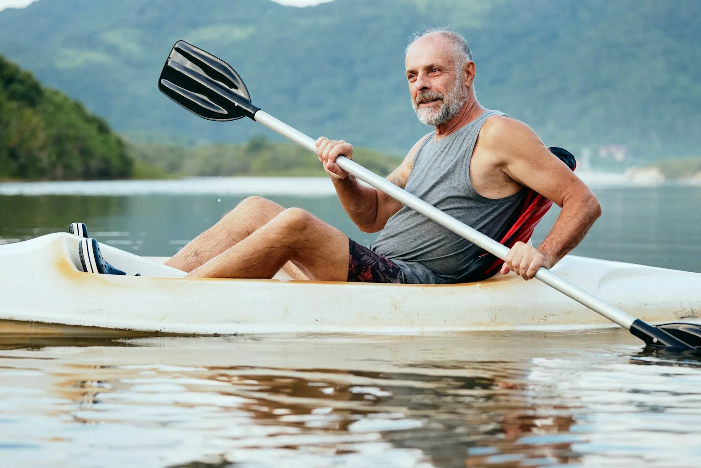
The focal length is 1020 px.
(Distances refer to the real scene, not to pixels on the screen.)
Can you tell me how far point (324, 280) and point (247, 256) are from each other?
0.42 m

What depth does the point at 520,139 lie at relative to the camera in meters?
4.59

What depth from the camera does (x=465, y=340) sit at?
4.94 metres

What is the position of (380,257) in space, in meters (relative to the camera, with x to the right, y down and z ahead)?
(0.15, 0.12, 5.01)

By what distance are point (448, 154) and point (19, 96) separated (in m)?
68.8

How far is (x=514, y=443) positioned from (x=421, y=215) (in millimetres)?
2059

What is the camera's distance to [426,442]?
309 centimetres

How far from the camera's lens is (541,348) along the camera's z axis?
4805mm

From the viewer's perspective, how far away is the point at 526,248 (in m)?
4.53

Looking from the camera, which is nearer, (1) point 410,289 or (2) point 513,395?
(2) point 513,395

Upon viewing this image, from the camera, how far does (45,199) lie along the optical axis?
2759cm

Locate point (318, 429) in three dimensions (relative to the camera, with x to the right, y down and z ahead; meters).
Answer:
(-0.10, 0.62, 3.22)

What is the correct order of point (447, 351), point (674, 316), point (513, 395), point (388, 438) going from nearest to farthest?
1. point (388, 438)
2. point (513, 395)
3. point (447, 351)
4. point (674, 316)

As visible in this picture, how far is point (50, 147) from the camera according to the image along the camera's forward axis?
66.2 meters

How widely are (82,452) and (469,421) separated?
1.23 meters

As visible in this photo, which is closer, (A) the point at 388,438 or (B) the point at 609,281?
(A) the point at 388,438

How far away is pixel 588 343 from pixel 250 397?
2.05 meters

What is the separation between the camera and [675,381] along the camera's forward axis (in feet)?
13.4

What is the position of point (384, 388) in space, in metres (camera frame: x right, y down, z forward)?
(0.13, 0.59, 3.86)

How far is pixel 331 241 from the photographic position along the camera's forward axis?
15.9ft

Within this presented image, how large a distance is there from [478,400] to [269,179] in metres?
71.8

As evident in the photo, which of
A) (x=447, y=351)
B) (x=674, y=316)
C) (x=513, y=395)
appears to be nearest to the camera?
(x=513, y=395)

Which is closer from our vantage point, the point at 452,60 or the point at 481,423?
the point at 481,423
